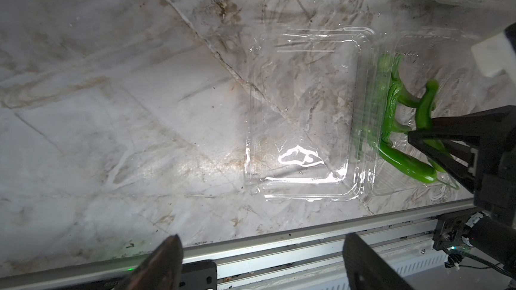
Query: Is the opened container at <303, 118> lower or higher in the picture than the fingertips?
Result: higher
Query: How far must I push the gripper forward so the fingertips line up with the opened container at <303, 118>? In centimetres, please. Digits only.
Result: 16.0
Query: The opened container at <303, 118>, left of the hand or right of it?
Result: right
